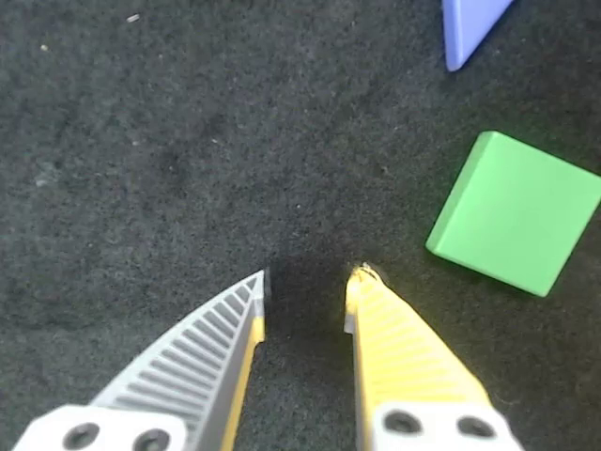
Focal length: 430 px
(1) Under 0.2m from the camera, pixel x=62, y=422? True or false?
Solution: True
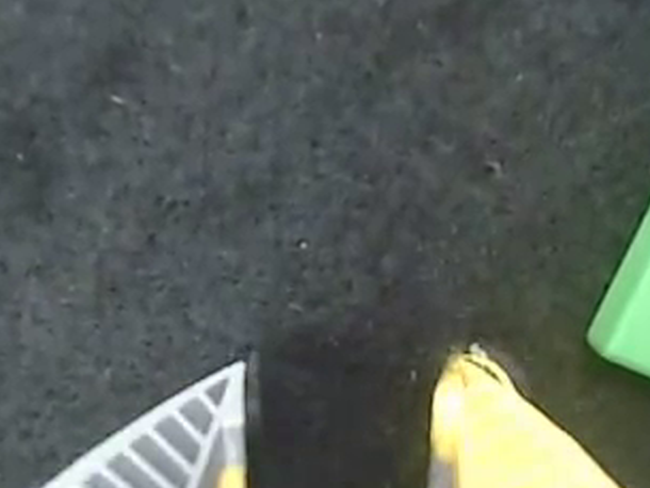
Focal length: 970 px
(2) Under 0.31m from the camera, pixel x=399, y=246? True or false?
Solution: True
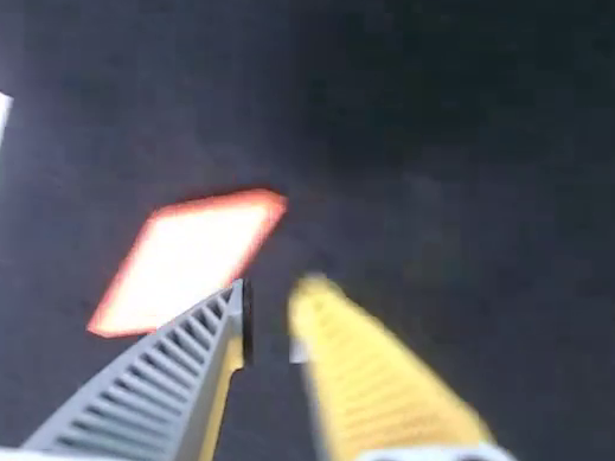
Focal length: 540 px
(3) Under 0.08m from the camera, pixel x=423, y=70? True or false?
Solution: False
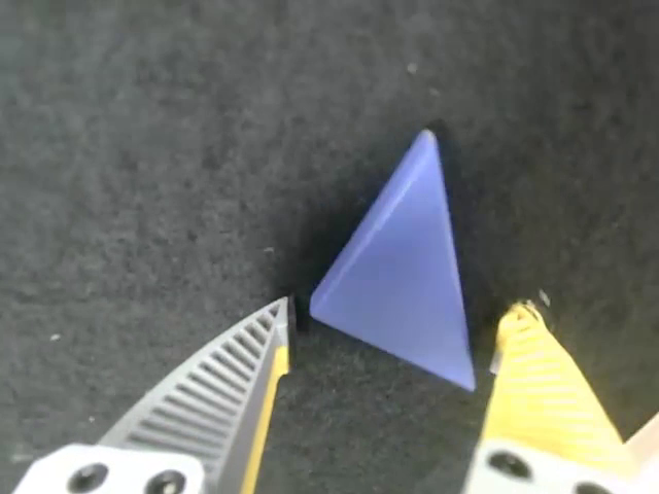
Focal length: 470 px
(4) Under 0.07m from the camera, pixel x=241, y=361? True or false?
Solution: False
